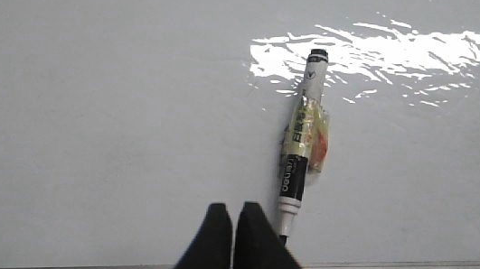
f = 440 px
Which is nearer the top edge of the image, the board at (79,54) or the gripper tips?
the board at (79,54)

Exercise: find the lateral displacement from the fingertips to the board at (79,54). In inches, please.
4.5 in to the left

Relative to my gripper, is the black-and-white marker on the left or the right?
right

